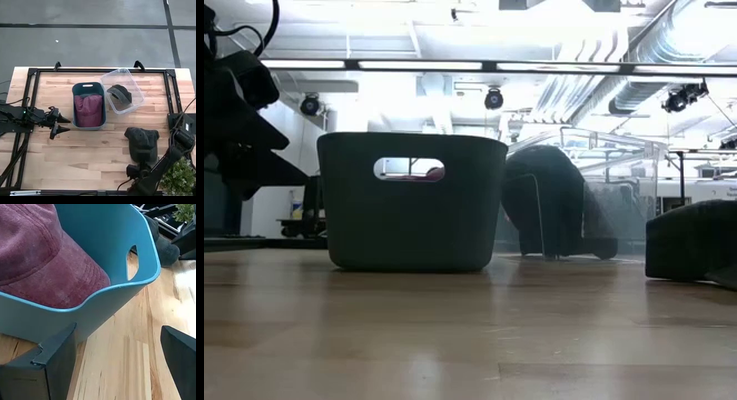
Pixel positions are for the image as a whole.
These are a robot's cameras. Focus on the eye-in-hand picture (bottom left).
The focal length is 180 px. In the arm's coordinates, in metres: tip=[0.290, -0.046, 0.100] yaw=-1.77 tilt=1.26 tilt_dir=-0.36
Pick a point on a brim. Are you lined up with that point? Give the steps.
Brim: at (65, 269)
Where the gripper would land if lowered straight down: (76, 392)
Error right in the picture: about -0.048 m
Error up in the picture: about 0.082 m
Picture right, in the arm's axes = (cos(yaw), sin(yaw)) = (cos(-1.77), sin(-1.77)) = (-0.198, -0.980)
Picture up, in the arm's axes = (-sin(yaw), cos(yaw)) = (0.980, -0.198)
Move = error right * picture right + error up * picture up = -0.048 * (-0.198, -0.980) + 0.082 * (0.980, -0.198) = (0.090, 0.031) m
Target = tip + move = (0.290, -0.046) + (0.090, 0.031) = (0.380, -0.015) m
Length of the move = sqrt(0.090^2 + 0.031^2) = 0.095 m
Lined up (within 0.02 m)? 0.095 >= 0.02, so no
